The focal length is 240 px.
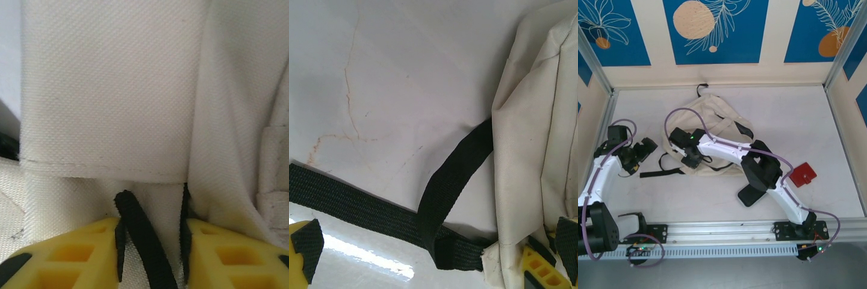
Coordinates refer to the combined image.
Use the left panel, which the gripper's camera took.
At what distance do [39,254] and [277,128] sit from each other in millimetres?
75

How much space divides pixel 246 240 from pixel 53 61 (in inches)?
3.07

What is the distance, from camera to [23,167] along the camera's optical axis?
0.242 ft

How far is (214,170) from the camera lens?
0.067 meters

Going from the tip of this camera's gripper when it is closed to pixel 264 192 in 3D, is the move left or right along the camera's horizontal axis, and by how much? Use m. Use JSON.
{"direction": "right", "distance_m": 0.031}

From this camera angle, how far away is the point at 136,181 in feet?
0.244

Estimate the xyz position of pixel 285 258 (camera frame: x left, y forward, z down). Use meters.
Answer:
(-0.038, 0.062, 0.031)

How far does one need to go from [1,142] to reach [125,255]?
0.062 metres

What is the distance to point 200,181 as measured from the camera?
7.0 cm

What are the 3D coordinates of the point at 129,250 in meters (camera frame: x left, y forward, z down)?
(0.005, 0.081, 0.036)

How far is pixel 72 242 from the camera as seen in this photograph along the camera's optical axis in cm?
7.1

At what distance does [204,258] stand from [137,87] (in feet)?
0.167

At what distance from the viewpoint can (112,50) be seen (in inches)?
2.67

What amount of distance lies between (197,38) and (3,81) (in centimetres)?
7.3

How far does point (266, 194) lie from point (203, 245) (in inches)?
0.92

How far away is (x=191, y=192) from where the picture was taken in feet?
0.248

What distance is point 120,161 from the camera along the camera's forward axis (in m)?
0.072

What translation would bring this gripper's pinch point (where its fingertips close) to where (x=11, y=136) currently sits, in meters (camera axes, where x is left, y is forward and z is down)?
(0.057, 0.001, -0.037)

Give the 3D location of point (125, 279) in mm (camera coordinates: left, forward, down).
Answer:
(7, 81, 47)

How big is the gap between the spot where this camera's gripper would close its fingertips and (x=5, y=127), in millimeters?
72

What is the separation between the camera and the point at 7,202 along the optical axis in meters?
0.086
